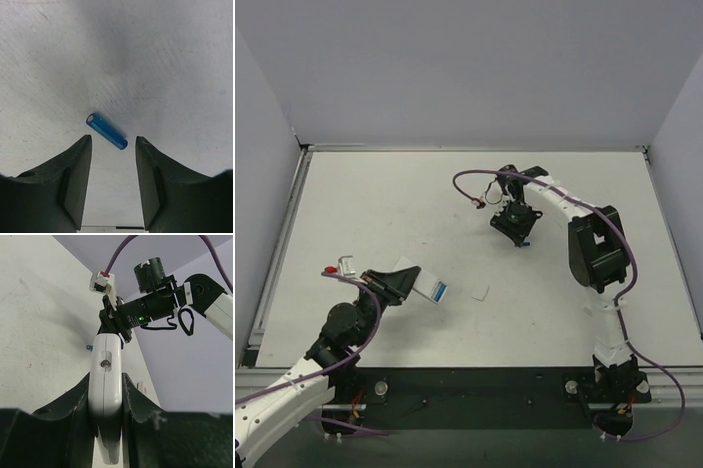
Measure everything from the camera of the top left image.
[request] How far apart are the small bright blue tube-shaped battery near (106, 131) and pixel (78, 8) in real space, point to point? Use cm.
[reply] 8.7 cm
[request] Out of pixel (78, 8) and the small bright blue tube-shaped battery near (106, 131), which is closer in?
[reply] pixel (78, 8)
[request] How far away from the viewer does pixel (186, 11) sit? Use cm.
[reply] 10.2 cm
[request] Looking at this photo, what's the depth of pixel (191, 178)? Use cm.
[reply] 6.7 cm
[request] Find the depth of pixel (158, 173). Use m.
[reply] 0.076 m
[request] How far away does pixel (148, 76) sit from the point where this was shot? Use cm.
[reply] 13.0 cm
